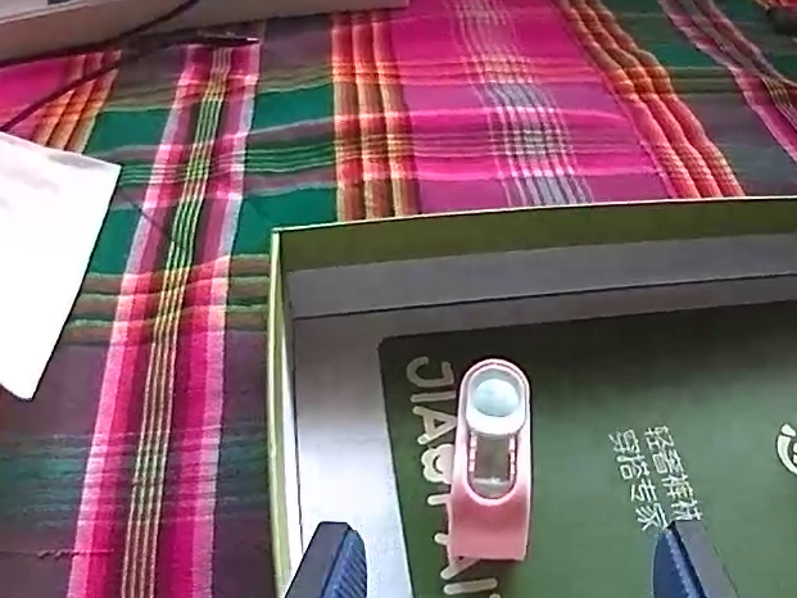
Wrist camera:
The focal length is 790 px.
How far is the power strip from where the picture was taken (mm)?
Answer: 351mm
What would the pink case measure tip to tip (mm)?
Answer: 50mm
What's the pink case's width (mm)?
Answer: 18mm
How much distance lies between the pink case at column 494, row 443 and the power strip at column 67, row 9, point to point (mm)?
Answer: 349mm
